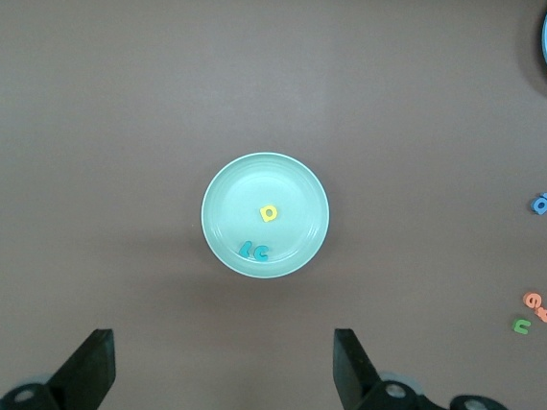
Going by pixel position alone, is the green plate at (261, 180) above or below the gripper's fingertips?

Above

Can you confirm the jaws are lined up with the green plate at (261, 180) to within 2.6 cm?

No

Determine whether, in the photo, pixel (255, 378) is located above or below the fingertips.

Below

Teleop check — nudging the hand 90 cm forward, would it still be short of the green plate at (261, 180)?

No

